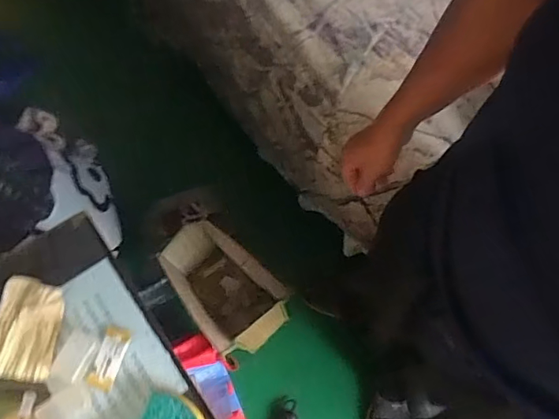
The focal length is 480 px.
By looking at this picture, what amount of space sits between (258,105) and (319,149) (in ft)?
0.746

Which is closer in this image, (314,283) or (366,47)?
(366,47)

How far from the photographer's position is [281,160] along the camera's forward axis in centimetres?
123.3

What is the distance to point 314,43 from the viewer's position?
0.986m

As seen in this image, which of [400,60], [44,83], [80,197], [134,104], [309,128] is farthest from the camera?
[134,104]

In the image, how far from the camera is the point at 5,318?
0.619 m

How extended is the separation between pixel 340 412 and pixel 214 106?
1277 mm

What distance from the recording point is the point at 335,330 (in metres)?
1.380

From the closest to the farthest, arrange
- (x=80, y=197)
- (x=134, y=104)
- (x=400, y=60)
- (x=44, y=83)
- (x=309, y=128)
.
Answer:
(x=400, y=60) < (x=309, y=128) < (x=80, y=197) < (x=44, y=83) < (x=134, y=104)

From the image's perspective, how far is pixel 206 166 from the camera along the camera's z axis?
85.04 inches

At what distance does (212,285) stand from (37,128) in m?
0.845

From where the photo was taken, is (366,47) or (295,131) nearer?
(366,47)

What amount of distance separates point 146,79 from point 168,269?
896 mm

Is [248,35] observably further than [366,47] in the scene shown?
Yes

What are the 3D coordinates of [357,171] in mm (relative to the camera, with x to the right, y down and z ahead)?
(114, -56, 699)

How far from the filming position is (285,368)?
4.444ft

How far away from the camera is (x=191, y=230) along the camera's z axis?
1214 mm

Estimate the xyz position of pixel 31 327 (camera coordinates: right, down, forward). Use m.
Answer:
(-0.320, 0.152, 0.608)

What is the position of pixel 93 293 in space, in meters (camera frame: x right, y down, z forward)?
(-0.253, 0.114, 0.644)

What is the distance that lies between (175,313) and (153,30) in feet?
3.132

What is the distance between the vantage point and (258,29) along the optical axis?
106.6 cm

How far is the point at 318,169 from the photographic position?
107.9 cm

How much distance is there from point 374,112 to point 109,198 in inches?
33.75
